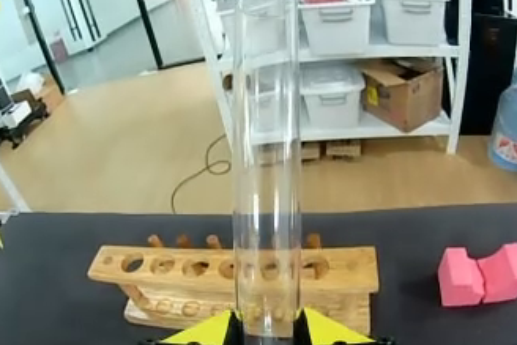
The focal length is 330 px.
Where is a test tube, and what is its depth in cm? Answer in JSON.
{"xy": [264, 77], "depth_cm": 11.2}
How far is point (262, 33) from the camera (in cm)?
11.3
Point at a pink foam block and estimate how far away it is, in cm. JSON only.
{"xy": [506, 270], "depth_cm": 24.7}
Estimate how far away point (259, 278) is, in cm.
10.9
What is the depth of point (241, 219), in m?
0.112
